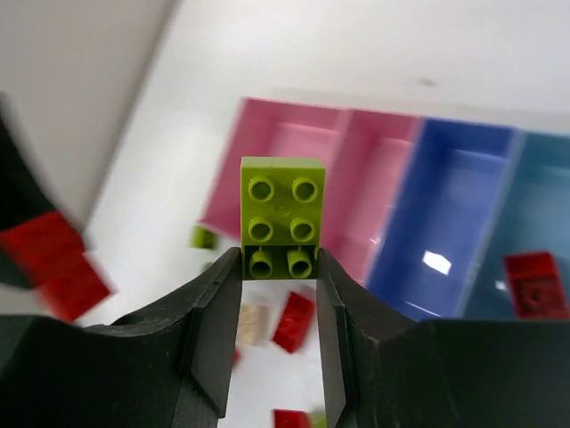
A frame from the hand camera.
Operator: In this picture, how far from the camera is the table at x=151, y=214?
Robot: 61.4 centimeters.
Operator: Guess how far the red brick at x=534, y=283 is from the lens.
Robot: 25.7 centimeters.
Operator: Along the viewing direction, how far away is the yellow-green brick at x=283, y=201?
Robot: 13.2 centimeters.
